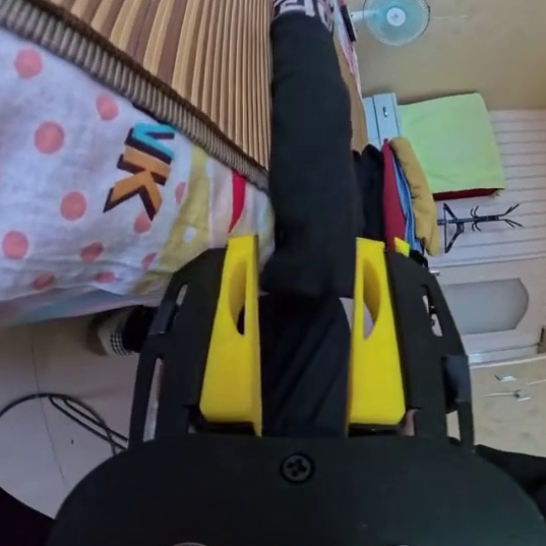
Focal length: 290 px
Question: What is the depth value of the spot at pixel 188,100?
[A] 0.10 metres
[B] 0.05 metres
[C] 0.03 metres
Answer: [A]

Question: How far do you reckon the spot at pixel 188,100 is from the spot at pixel 123,109?
[A] 0.03 metres
[B] 0.02 metres
[C] 0.06 metres
Answer: [A]

Question: Compare the depth of the spot at pixel 104,44 and the spot at pixel 325,125; which is closer to the camera?
[A] the spot at pixel 104,44
[B] the spot at pixel 325,125
Answer: [A]

Question: From this vantage point, how far off is the spot at pixel 123,109?
[A] 0.06 metres
[B] 0.04 metres
[C] 0.08 metres
Answer: [C]

